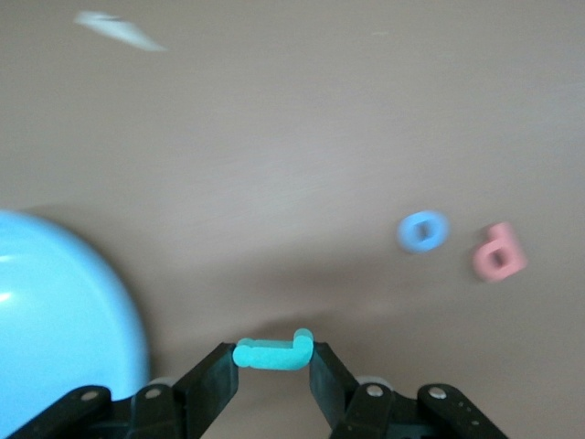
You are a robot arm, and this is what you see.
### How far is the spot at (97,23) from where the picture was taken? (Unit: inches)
9in

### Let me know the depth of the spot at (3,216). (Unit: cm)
21cm

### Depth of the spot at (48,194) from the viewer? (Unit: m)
0.23m

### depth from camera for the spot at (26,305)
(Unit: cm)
23cm

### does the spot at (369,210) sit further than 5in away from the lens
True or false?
True

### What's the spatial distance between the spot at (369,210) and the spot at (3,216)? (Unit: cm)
22cm

